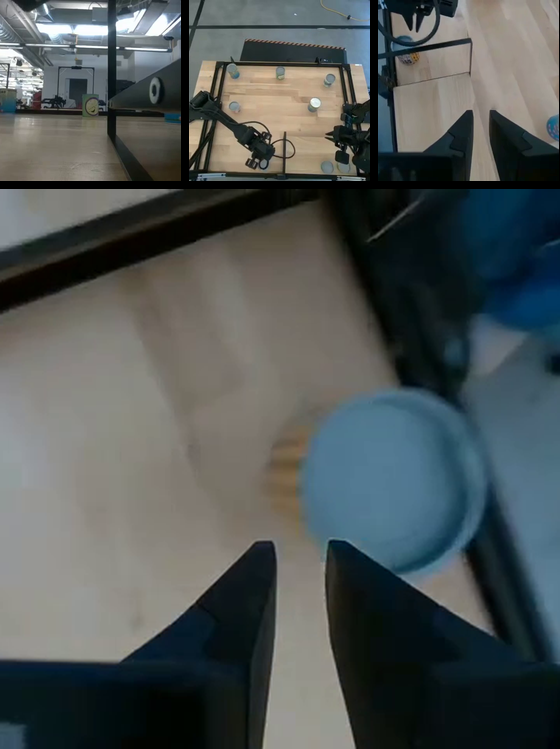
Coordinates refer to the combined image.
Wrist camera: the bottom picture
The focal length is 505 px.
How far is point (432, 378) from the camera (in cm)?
22.6
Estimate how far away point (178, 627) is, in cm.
6.7
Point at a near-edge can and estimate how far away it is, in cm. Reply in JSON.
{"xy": [389, 485], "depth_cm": 17.1}
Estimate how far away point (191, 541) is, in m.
0.217
